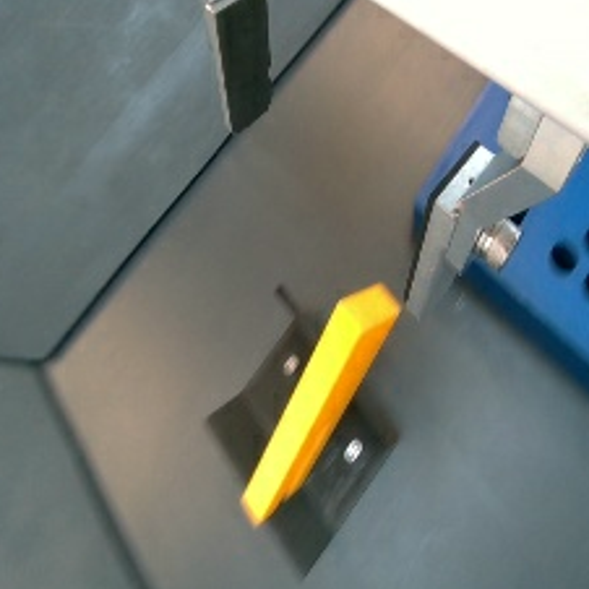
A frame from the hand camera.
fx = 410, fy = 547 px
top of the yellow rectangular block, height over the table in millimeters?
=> Roughly 137 mm.
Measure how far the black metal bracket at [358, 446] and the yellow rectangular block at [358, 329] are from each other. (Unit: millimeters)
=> Roughly 134 mm.
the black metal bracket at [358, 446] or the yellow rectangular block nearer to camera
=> The yellow rectangular block.
